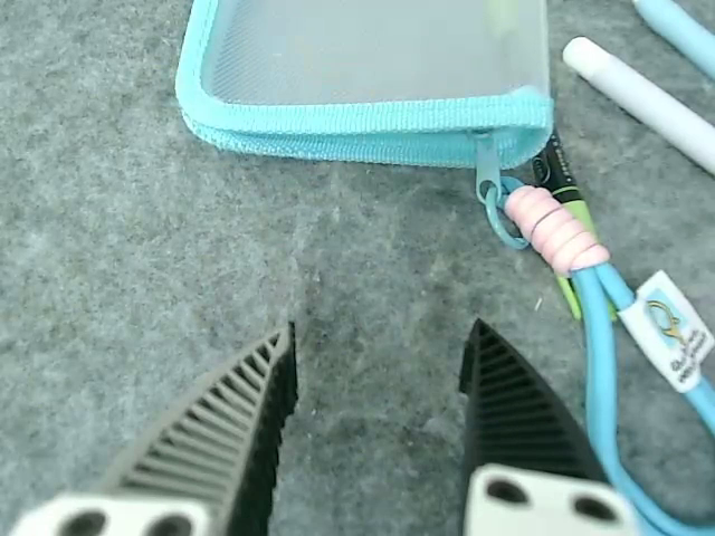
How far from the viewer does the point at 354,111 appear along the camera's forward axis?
0.510 feet

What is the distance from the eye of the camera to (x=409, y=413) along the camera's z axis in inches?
5.86

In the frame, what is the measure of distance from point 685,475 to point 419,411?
7.7 centimetres

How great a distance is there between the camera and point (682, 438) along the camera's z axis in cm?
14.5

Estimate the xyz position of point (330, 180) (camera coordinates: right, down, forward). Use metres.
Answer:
(-0.009, -0.031, 0.172)

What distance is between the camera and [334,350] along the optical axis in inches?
6.10

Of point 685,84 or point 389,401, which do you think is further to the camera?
point 685,84

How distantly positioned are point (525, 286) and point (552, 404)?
0.220ft

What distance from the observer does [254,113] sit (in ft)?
0.527

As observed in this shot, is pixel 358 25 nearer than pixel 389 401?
No

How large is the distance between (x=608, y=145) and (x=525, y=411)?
4.63 inches

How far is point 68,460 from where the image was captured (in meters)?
0.146

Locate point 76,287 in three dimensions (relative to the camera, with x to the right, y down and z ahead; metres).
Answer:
(-0.089, 0.005, 0.161)

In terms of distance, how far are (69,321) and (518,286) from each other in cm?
14.1

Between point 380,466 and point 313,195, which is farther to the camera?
point 313,195

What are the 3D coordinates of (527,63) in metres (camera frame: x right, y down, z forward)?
(0.060, -0.073, 0.178)

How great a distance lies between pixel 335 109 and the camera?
0.514 ft

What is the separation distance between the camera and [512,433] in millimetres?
93

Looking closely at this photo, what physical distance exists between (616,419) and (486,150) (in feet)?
0.296

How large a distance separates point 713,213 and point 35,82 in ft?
0.797

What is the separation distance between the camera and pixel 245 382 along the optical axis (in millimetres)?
105
